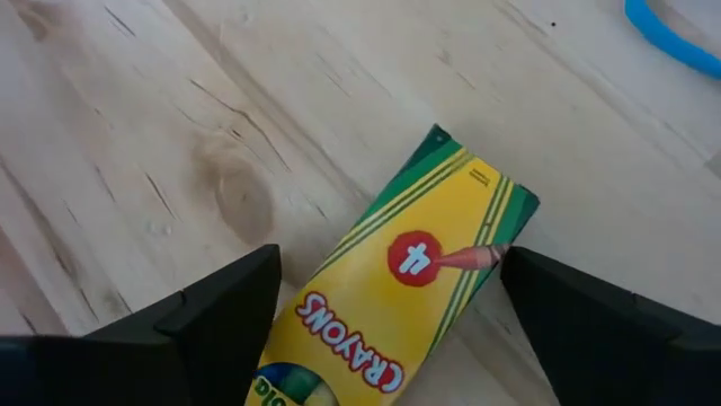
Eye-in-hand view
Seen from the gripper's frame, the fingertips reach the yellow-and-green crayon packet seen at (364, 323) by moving 0.4 inches left, 0.1 inches down and 0.8 inches back.
